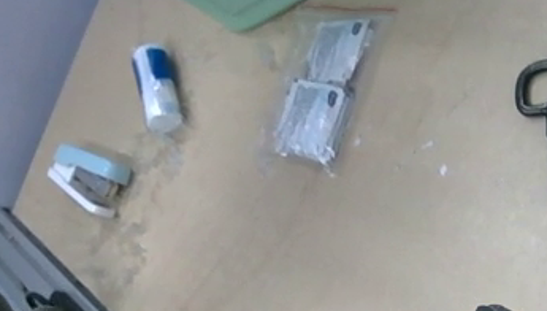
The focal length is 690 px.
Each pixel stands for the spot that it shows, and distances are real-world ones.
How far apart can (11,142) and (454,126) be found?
542 mm

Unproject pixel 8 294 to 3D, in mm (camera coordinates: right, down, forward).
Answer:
(-284, 148, 724)

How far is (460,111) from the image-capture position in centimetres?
43.2

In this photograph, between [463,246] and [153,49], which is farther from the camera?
[153,49]

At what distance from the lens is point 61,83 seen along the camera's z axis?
31.63 inches

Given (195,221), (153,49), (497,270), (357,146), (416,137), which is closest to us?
(497,270)

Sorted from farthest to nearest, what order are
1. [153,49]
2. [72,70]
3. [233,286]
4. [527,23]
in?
[72,70], [153,49], [233,286], [527,23]

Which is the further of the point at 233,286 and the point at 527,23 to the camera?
the point at 233,286

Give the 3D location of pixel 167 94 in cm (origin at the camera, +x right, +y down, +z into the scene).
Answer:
(-9.1, -5.1, 60.4)

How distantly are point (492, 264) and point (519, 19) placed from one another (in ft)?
0.486

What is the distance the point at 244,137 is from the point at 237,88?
0.152 feet

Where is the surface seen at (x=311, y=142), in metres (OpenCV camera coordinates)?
(0.026, -0.008, 0.487)

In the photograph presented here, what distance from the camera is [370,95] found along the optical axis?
1.578 feet

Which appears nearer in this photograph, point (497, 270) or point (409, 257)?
point (497, 270)

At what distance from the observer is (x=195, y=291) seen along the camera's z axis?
0.542 m

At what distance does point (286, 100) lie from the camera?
1.692 feet

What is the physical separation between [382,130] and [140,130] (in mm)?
269

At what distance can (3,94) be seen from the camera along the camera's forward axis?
765 mm

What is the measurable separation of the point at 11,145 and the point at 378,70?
0.481m

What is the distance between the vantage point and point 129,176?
2.080ft

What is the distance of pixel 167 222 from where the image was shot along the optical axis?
0.588 meters

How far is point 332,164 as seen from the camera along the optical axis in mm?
487

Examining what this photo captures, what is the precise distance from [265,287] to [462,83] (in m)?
0.196
